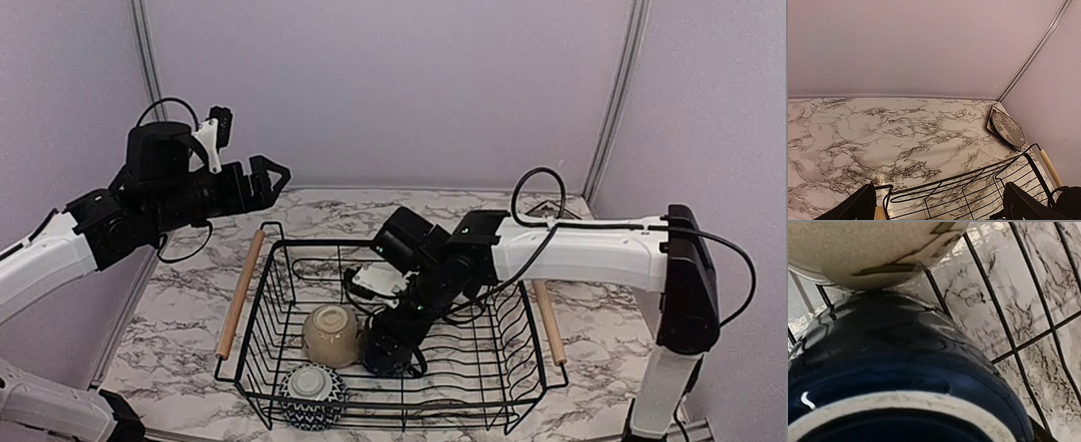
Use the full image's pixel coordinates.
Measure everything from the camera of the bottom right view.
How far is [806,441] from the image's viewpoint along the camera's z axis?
0.201ft

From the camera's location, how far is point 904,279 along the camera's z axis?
113 mm

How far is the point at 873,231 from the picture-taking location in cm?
8.6

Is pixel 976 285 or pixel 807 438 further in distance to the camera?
pixel 976 285

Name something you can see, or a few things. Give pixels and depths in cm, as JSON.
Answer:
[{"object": "mug", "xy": [886, 363], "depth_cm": 6.2}]

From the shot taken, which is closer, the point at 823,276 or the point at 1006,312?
the point at 823,276

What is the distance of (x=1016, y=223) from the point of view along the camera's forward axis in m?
0.177

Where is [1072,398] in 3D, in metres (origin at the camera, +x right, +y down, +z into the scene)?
(0.105, 0.052, 0.212)

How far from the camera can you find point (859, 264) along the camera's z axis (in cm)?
9.5

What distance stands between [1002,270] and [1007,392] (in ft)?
0.401

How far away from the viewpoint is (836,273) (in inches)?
3.91

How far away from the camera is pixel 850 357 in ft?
0.208

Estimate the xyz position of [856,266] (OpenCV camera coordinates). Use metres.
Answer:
(-0.026, -0.021, 0.096)

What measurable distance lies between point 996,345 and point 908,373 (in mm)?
136

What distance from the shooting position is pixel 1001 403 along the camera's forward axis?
0.070 metres

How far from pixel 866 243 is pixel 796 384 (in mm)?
49

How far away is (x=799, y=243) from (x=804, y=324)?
0.087m
